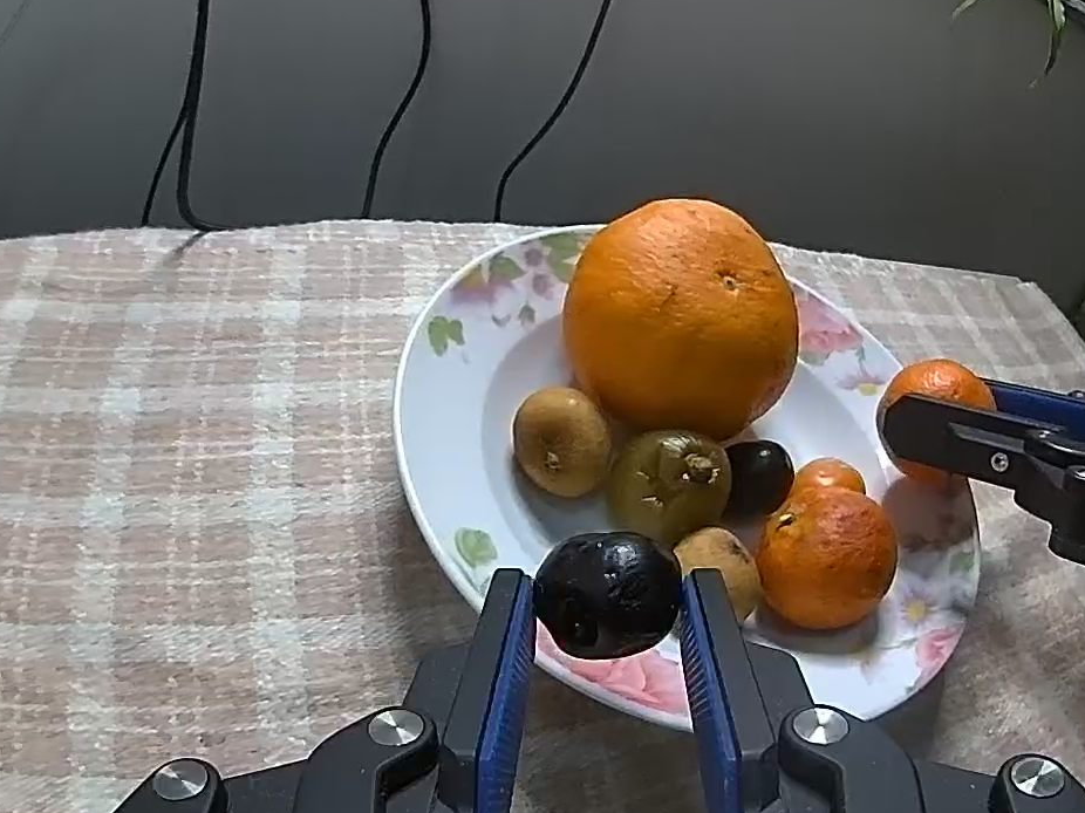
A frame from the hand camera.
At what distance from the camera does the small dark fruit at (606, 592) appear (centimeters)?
Around 11.0 centimeters.
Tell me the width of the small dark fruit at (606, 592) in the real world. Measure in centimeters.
2.3 centimeters, roughly.
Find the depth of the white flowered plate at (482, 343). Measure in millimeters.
Its depth is about 204 millimeters.
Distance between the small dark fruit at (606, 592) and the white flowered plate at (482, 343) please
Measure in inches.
The distance is about 4.4 inches.
